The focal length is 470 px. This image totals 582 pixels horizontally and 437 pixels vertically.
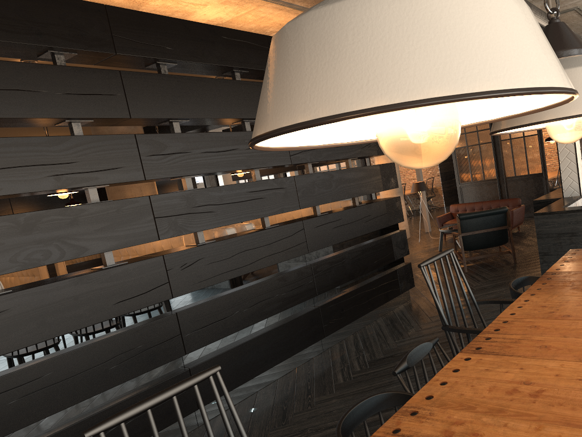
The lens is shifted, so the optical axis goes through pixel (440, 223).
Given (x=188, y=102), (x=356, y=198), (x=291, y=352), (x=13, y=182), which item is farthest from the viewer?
(x=356, y=198)

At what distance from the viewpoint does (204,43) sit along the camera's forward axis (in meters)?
3.38

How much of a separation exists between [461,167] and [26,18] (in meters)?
9.08

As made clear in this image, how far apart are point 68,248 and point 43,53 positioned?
1116mm

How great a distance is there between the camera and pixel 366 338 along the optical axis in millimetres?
4424

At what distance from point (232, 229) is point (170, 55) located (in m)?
1.35

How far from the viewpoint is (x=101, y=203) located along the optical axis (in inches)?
108

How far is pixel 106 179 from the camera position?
9.11 ft

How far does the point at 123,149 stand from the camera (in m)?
2.87

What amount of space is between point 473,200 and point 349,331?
7005 millimetres

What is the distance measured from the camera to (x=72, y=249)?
261cm

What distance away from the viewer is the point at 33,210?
23.3ft

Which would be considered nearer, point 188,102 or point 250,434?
point 250,434

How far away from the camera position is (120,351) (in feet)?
9.12

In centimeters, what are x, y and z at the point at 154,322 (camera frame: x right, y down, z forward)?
(-179, 62, 296)

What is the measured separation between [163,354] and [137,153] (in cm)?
127

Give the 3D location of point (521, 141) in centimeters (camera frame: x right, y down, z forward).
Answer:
(176, -179, 1035)

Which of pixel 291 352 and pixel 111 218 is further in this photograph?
pixel 291 352

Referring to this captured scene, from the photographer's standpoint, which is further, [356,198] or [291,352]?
[356,198]

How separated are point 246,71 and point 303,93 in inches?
151

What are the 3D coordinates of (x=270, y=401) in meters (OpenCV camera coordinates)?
(-1.23, 1.29, 3.43)

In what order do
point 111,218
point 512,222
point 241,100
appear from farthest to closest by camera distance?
1. point 512,222
2. point 241,100
3. point 111,218

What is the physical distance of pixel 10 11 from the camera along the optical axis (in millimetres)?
2443
